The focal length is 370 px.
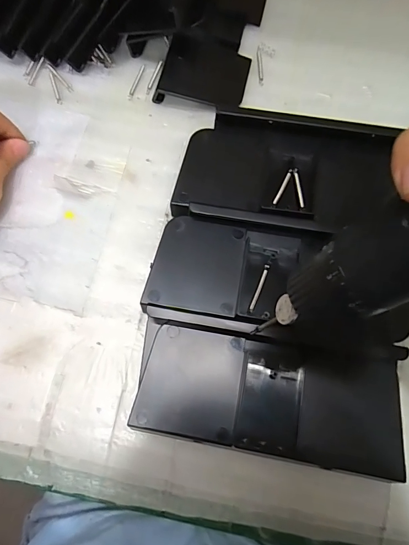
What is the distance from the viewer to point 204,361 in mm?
239

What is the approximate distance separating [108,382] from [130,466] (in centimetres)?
5.5

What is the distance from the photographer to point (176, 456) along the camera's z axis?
0.781 ft

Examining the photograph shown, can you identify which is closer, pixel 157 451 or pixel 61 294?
pixel 157 451

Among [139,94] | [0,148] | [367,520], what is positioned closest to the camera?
[367,520]

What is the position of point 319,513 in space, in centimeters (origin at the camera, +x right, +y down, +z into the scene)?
(7.1, 14.9, 22.8)

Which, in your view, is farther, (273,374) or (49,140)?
(49,140)

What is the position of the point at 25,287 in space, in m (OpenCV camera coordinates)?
(-0.131, 0.011, 0.270)

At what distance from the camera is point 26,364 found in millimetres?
256

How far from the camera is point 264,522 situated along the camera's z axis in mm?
230

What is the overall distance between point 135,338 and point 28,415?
0.086 metres

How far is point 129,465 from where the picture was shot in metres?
0.238

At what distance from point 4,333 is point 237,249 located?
0.574 ft

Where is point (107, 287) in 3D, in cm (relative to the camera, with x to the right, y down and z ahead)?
(-7.2, 1.1, 27.3)

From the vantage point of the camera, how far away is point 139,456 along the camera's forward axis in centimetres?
23.8

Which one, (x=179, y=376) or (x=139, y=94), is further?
(x=139, y=94)

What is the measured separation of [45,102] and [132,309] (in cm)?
19.7

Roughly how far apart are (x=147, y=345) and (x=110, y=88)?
0.743 feet

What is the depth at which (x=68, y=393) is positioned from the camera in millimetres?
250

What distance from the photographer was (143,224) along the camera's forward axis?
286 millimetres

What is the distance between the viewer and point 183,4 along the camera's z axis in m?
0.304

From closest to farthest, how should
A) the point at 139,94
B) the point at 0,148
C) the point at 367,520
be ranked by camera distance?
the point at 367,520 → the point at 0,148 → the point at 139,94

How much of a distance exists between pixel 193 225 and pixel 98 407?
142mm
